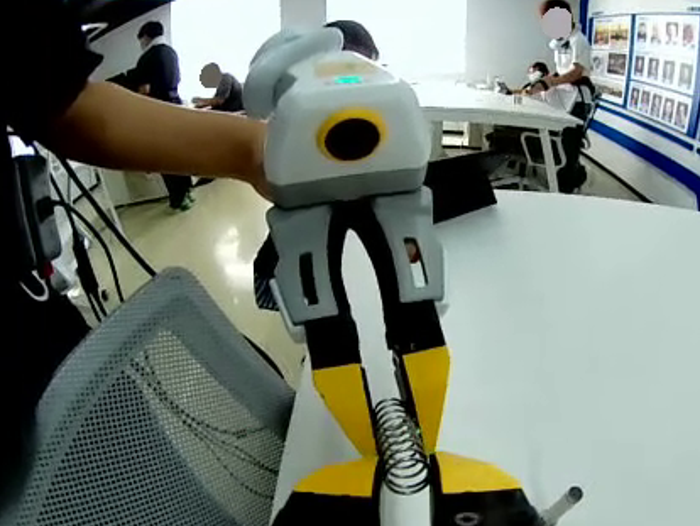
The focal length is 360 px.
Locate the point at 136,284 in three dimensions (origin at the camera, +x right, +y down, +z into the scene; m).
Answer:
(-1.472, 0.119, 2.126)

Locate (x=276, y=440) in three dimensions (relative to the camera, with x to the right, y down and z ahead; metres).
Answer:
(-0.075, 0.165, 0.306)

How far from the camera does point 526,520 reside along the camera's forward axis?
2.19 inches

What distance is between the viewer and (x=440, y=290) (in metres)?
0.157

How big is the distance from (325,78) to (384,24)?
14.675ft

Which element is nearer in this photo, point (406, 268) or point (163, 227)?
point (406, 268)

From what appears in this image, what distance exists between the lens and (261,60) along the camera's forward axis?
143 millimetres

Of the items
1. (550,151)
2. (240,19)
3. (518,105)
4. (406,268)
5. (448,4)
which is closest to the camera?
(406,268)

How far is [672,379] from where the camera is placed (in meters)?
0.254

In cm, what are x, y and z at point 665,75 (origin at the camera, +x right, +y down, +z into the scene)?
(252.2, -169.6, 179.8)

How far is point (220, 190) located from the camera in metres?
3.453

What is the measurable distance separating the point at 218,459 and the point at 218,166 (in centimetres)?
23.3

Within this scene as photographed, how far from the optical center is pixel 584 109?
198.3cm

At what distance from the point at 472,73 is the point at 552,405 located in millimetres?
4405

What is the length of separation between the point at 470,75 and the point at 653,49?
223.0cm

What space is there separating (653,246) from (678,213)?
29.5 centimetres

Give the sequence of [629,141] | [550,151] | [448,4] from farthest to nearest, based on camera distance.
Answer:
1. [448,4]
2. [629,141]
3. [550,151]

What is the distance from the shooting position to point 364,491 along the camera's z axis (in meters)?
0.078

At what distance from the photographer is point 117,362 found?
21.2cm

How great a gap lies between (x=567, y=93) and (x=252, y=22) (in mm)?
3812

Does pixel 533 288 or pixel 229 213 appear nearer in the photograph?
pixel 533 288

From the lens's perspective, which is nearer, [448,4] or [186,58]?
[448,4]

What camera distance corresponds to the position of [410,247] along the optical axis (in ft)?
0.557
